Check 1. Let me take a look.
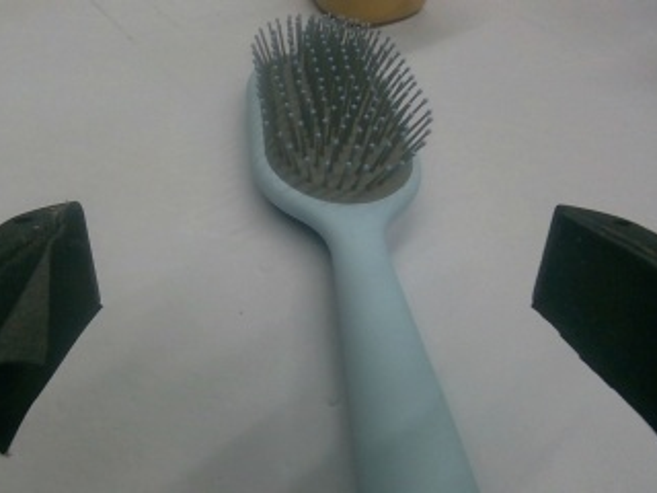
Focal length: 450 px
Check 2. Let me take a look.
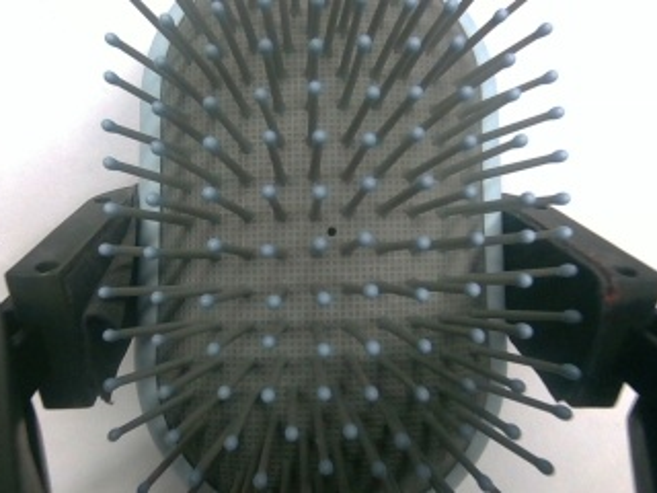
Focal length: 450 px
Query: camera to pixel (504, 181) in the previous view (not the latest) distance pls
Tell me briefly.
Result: Roughly 217 millimetres from the viewpoint.
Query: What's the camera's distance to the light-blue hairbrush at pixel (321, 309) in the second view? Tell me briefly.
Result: Approximately 85 millimetres.
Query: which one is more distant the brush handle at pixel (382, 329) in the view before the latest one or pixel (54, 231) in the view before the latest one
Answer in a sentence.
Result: The farther one is the brush handle at pixel (382, 329) in the view before the latest one.
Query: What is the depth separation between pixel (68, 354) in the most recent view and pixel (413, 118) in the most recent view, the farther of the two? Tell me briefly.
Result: Just about 23 millimetres.
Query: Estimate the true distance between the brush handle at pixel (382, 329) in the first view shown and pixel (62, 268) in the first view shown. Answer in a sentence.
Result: That's roughly 93 millimetres.
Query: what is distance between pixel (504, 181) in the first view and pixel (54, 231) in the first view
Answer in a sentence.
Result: They're about 196 millimetres apart.
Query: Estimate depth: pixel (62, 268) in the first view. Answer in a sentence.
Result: That's 74 millimetres.
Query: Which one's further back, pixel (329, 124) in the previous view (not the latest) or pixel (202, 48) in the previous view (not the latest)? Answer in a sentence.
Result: Pixel (202, 48) in the previous view (not the latest) is the more distant one.
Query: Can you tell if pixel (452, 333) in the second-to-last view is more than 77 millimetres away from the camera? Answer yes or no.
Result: Yes
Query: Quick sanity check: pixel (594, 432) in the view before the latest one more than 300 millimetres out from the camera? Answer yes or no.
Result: No
